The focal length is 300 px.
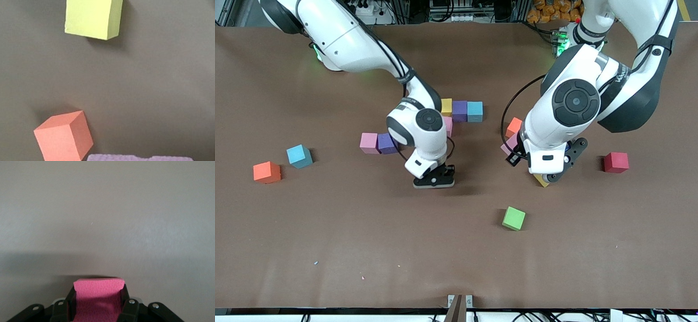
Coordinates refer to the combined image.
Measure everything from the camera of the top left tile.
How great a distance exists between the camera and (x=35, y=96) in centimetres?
53.0

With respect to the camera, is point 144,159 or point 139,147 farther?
point 139,147

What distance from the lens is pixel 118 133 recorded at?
19.76 inches

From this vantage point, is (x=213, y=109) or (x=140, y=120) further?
(x=140, y=120)

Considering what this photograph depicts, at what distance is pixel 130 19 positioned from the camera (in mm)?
453

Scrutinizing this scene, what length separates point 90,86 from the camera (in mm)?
497

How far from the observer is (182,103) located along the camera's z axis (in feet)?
1.502

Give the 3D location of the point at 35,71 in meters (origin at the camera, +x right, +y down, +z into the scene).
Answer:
(-0.114, -0.014, 0.518)

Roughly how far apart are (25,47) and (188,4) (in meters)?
0.264

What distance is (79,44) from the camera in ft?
1.593

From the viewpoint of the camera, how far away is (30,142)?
0.555 metres

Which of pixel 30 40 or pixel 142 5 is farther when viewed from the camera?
pixel 30 40

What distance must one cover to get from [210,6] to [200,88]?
0.394 ft

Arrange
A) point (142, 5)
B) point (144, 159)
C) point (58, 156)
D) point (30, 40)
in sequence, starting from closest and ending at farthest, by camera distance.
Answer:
point (144, 159), point (142, 5), point (58, 156), point (30, 40)

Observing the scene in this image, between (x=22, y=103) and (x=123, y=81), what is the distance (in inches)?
7.18

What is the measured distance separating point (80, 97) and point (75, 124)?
0.163ft

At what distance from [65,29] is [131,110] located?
0.533 feet

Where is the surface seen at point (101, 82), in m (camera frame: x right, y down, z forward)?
(-0.008, 0.004, 0.489)

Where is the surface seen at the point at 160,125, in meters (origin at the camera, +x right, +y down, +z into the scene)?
(0.085, 0.073, 0.477)

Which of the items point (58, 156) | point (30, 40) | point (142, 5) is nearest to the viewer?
point (142, 5)

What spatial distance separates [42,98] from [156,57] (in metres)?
0.204

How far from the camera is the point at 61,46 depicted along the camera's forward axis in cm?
49.5

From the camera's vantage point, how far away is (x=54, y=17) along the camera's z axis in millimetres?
487
